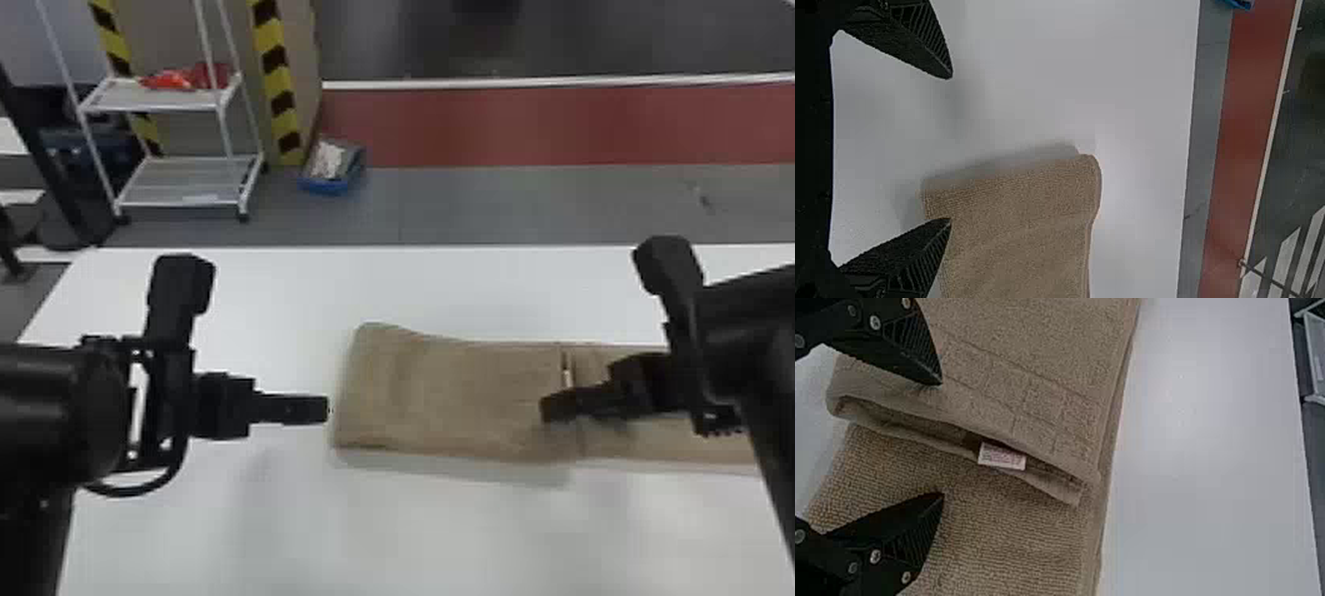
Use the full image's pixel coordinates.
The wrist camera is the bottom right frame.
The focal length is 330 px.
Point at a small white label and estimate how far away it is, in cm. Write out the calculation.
Pixel: (1001, 457)
Edge pixels: (979, 452), (1026, 463)
Size in pixels = √((1026 - 979)² + (463 - 452)²) = 48 px
Real size ≈ 2.8 cm
Distance from the camera = focal length · real size / size in pixels = 330 · 2.8 / 48 = 19.2 cm
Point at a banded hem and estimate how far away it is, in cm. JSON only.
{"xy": [986, 406], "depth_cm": 19.9}
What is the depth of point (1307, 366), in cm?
174.7
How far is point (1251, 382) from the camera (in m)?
0.32
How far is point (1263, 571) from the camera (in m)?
0.25
